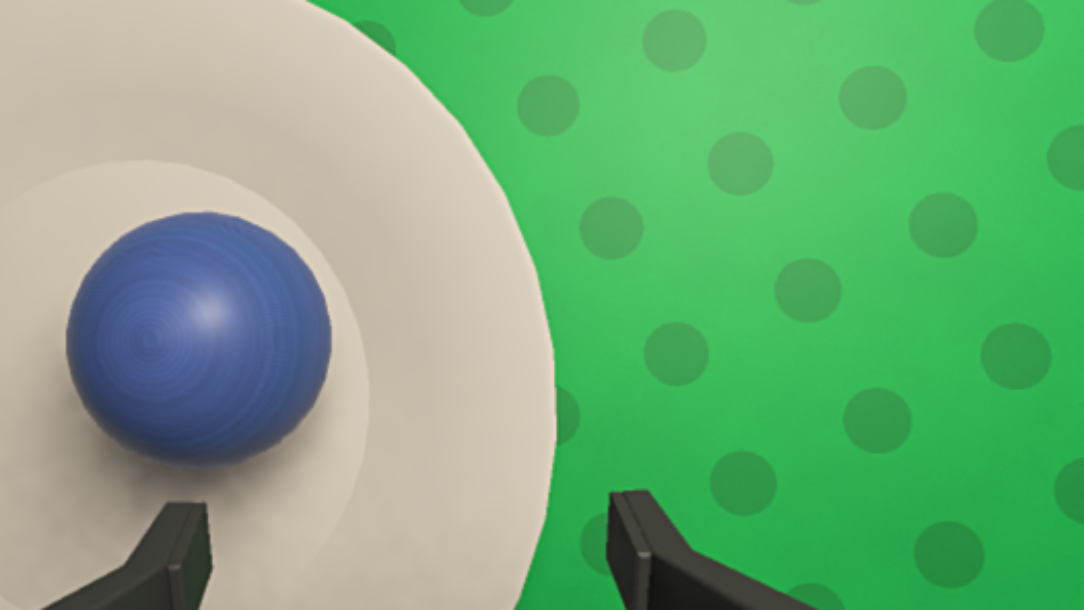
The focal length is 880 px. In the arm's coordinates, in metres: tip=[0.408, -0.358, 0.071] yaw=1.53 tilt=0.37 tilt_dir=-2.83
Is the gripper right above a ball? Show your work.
Ball: pixel (198, 341)
Where the gripper would land: (451, 460)
Offset right in the image ~ -0.051 m
Offset up in the image ~ 0.034 m
Image right, in the arm's axes = (cos(yaw), sin(yaw)) = (cos(1.53), sin(1.53)) = (0.041, 0.999)
Image up, in the arm's axes = (-sin(yaw), cos(yaw)) = (-0.999, 0.041)
Move = offset right * image right + offset up * image up = -0.051 * (0.041, 0.999) + 0.034 * (-0.999, 0.041) = (-0.036, -0.050) m
Goal = tip + move = (0.408, -0.358) + (-0.036, -0.050) = (0.372, -0.408) m
Length of the move = sqrt((-0.036)**2 + (-0.050)**2) = 0.062 m
Lined up (within 0.02 m)? 0.062 >= 0.02, so no
